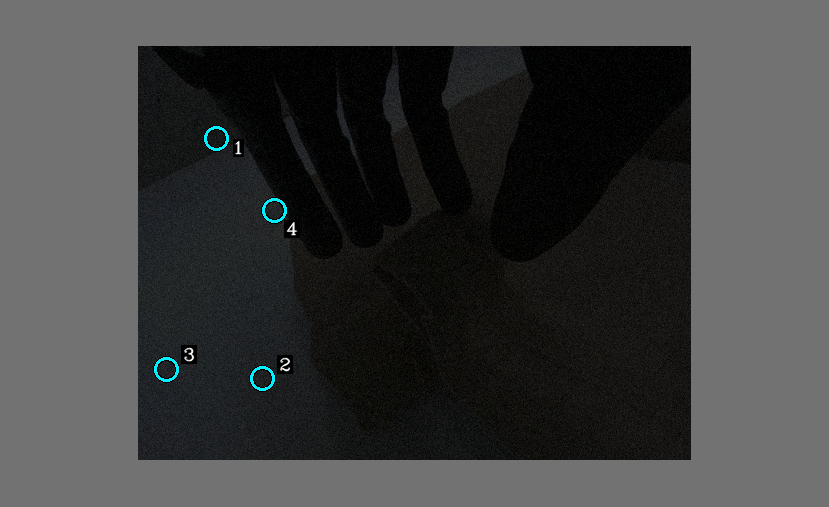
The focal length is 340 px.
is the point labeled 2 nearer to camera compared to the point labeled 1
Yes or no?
yes
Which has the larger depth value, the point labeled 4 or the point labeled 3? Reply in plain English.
That's the point labeled 4.
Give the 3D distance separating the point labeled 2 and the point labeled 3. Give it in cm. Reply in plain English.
Straight line: 8 centimetres.
